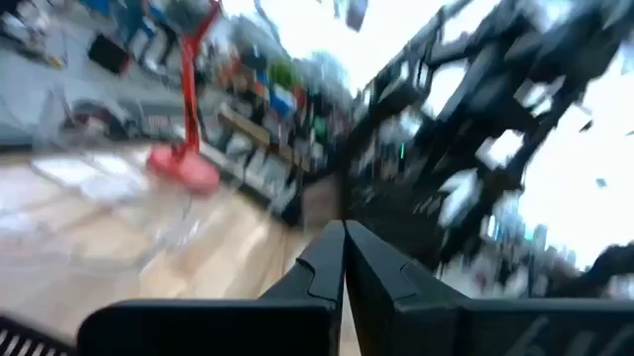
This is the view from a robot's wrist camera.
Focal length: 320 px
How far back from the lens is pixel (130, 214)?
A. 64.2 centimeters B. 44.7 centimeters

B. 44.7 centimeters

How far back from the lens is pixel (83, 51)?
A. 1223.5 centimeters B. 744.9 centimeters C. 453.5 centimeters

C. 453.5 centimeters

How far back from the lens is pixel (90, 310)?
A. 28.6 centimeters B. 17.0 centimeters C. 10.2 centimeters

A. 28.6 centimeters

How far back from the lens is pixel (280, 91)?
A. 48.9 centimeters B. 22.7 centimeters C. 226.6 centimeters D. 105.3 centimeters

C. 226.6 centimeters

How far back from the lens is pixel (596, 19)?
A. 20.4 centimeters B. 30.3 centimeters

B. 30.3 centimeters

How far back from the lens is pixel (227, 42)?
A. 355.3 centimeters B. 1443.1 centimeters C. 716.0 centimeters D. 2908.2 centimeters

A. 355.3 centimeters

